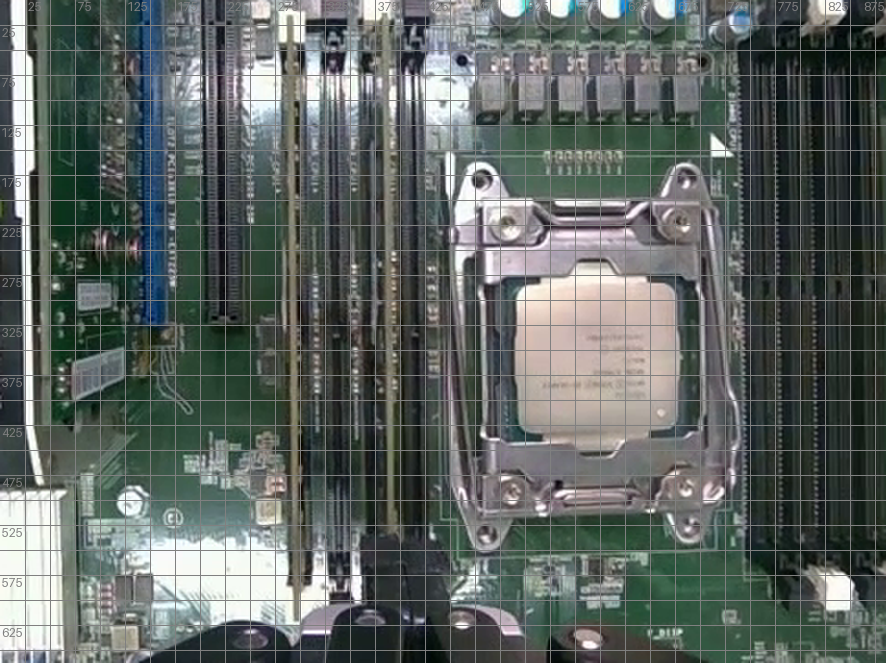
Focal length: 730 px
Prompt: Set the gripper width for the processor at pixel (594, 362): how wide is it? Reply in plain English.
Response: About 0.044 meters.

